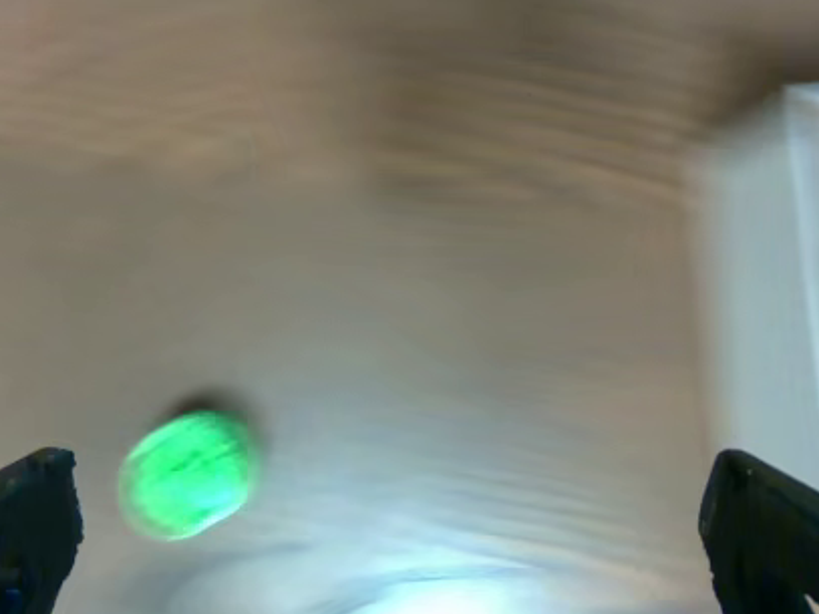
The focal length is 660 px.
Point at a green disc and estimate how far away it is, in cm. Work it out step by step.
Pixel: (186, 478)
Edge pixels: (159, 427), (215, 522)
Size in pixels = sqrt((215 - 159)^2 + (522 - 427)^2) = 110 px
True size ≈ 5.1 cm
Depth = focal length * true size / size in pixels = 660 * 5.1 / 110 = 30.6 cm
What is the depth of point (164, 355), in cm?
33.1
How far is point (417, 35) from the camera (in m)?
0.340
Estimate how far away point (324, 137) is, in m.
0.338
